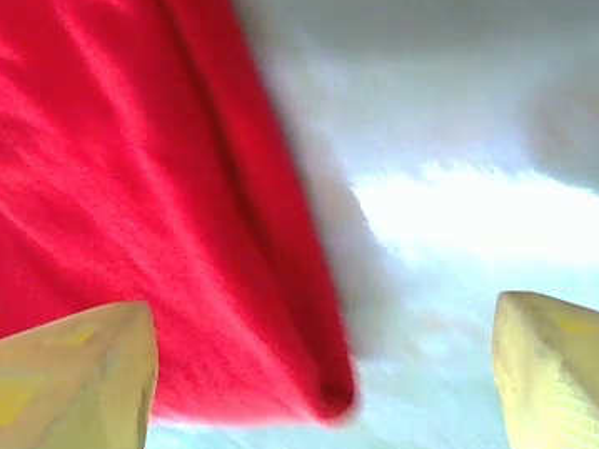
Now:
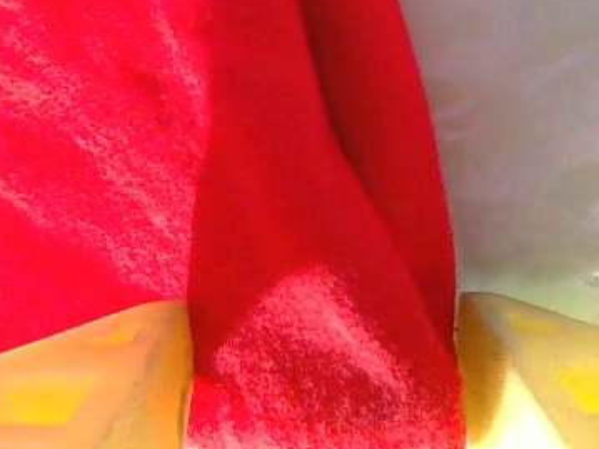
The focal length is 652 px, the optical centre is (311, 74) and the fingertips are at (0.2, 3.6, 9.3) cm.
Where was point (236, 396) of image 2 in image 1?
[197, 380]
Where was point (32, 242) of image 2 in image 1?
[57, 275]
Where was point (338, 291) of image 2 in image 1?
[237, 308]
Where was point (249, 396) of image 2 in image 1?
[205, 380]
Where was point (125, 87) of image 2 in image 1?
[114, 178]
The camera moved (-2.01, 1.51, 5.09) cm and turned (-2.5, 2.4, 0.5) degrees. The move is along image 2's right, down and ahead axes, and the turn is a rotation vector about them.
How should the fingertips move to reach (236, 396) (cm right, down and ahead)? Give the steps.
Match in image 1: (197, 380)
Lens distortion: small
Without the rotation = (197, 380) rotated by (2.5, -2.4, -0.5) degrees = (174, 349)
Disparity in x = 174 − 236 = -62 px
Pixels from centre = 174 − 311 = -137 px
Depth = (focal length × move right − pixels from centre × move ahead) ÷ disparity = (652 × (-2.01) − (-137) × 5.09) ÷ (-62) = (-1310.52 − (-697.33)) ÷ (-62) = -613.19 ÷ (-62) = 9.9 cm
Right of the camera = (x − centre x) × depth ÷ focal length = (236 − 311) × 9.9 ÷ 652 = -1.1 cm
Down from the camera = (y − centre y) × depth ÷ focal length = (396 − 74) × 9.9 ÷ 652 = 4.9 cm
From the fingertips = (right, down, depth) − fingertips = (-1.1, 4.9, 9.9) − (0.2, 3.6, 9.3) = (-1.3, 1.3, 0.6) cm
Between the fingers? maybe
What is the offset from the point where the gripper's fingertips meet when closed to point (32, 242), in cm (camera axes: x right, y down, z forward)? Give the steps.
Match in image 1: (57, 275)
Lens distortion: small
Without the rotation = (57, 275) rotated by (2.5, -2.4, -0.5) degrees = (30, 250)
Disparity in y = 250 − 242 = 8 px, too small to triangulate
Depth by eye ≈ 11.0 cm
Right of the camera = (x − centre x) × depth ÷ focal length = (32 − 311) × 11.0 ÷ 652 = -4.7 cm
Down from the camera = (y − centre y) × depth ÷ focal length = (242 − 74) × 11.0 ÷ 652 = 2.8 cm
From the fingertips = (right, down, depth) − fingertips = (-4.7, 2.8, 11.0) − (0.2, 3.6, 9.3) = (-4.9, -0.8, 1.7) cm
Between the fingers? no
